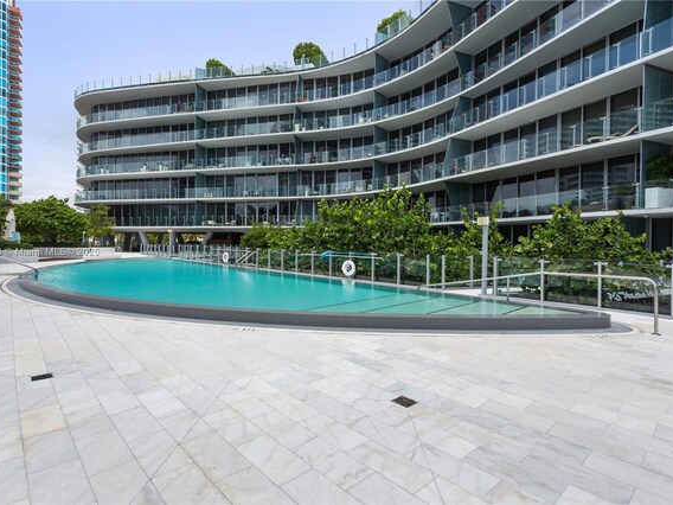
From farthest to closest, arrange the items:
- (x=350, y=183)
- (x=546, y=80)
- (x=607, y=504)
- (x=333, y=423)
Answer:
1. (x=350, y=183)
2. (x=546, y=80)
3. (x=333, y=423)
4. (x=607, y=504)

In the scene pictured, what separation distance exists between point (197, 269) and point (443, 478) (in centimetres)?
2443

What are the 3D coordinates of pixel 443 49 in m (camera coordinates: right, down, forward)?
(6.95, -13.22, 25.62)

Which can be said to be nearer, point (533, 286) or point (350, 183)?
point (533, 286)

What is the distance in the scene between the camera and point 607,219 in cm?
1251

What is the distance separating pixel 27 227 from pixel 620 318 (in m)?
48.5

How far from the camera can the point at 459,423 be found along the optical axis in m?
4.01

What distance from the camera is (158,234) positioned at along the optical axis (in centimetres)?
4805

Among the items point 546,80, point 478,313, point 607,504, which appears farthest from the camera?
point 546,80

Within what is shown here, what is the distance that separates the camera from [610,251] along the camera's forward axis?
469 inches

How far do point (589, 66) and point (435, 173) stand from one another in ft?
33.1

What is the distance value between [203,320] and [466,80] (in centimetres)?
2186

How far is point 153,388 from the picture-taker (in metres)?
4.81

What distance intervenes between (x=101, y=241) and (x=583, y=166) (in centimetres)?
4579

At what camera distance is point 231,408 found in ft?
14.0

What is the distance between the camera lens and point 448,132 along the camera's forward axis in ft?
82.0

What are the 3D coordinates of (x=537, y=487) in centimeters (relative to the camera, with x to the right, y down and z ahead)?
(153, 179, 302)

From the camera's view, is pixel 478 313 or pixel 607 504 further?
pixel 478 313

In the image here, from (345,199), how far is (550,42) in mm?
18190

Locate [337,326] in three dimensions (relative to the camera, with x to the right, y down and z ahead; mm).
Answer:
(6, 1637, 8651)

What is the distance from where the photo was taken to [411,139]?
92.4 ft

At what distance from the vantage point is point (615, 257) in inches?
464
